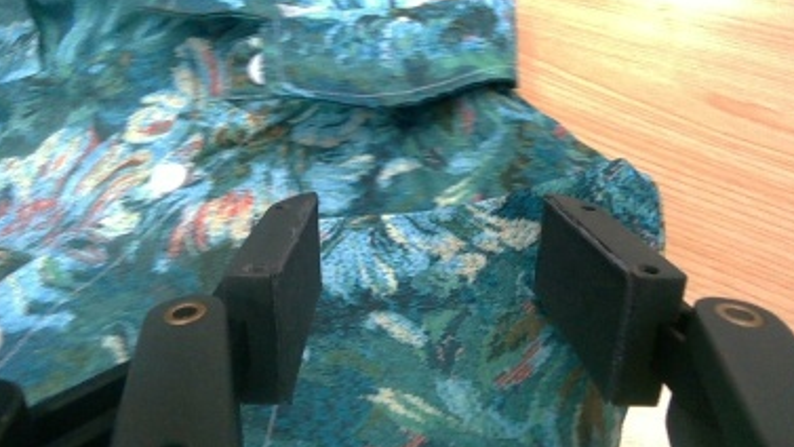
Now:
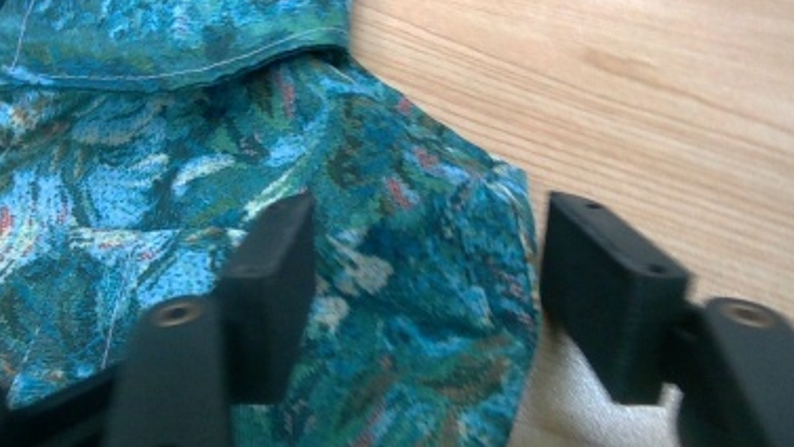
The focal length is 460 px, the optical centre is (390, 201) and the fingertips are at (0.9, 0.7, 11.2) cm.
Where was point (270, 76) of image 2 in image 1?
[451, 103]
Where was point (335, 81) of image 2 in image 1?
[508, 109]
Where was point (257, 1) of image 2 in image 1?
[444, 40]
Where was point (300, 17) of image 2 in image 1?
[484, 56]
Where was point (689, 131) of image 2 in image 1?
out of view
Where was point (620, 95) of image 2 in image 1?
[743, 134]
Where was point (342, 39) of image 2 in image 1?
[515, 75]
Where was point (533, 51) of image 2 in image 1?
[662, 93]
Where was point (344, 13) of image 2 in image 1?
[514, 54]
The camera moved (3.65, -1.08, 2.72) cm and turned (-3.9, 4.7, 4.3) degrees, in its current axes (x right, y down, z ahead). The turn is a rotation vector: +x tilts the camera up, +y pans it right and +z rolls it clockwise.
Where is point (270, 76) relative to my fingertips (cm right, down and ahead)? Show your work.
Match in image 1: (451, 103)
Lens distortion: small
Without the rotation = (451, 103) rotated by (3.9, -4.7, -4.3) degrees = (405, 68)
Disparity in x = 405 − 270 = 135 px
Pixels from centre = 405 − 390 = 15 px
Depth = (focal length × move right − pixels from centre × move ahead) ÷ disparity = (460 × 3.65 − 15 × 2.72) ÷ 135 = (1679 − 40.8) ÷ 135 = 1638.2 ÷ 135 = 12.1 cm
Right of the camera = (x − centre x) × depth ÷ focal length = (270 − 390) × 12.1 ÷ 460 = -3.2 cm
Down from the camera = (y − centre y) × depth ÷ focal length = (76 − 201) × 12.1 ÷ 460 = -3.3 cm
From the fingertips = (right, down, depth) − fingertips = (-3.2, -3.3, 12.1) − (0.9, 0.7, 11.2) = (-4.1, -4.0, 0.9) cm
Between the fingers? no
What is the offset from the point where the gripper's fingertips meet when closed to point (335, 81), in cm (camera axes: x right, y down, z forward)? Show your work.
Match in image 1: (508, 109)
Lens distortion: small
Without the rotation = (508, 109) rotated by (3.9, -4.7, -4.3) degrees = (462, 71)
Disparity in x = 462 − 335 = 127 px
Pixels from centre = 462 − 390 = 72 px
Depth = (focal length × move right − pixels from centre × move ahead) ÷ disparity = (460 × 3.65 − 72 × 2.72) ÷ 127 = (1679 − 195.84) ÷ 127 = 1483.16 ÷ 127 = 11.7 cm
Right of the camera = (x − centre x) × depth ÷ focal length = (335 − 390) × 11.7 ÷ 460 = -1.4 cm
Down from the camera = (y − centre y) × depth ÷ focal length = (81 − 201) × 11.7 ÷ 460 = -3.1 cm
From the fingertips = (right, down, depth) − fingertips = (-1.4, -3.1, 11.7) − (0.9, 0.7, 11.2) = (-2.3, -3.8, 0.5) cm
Between the fingers? no
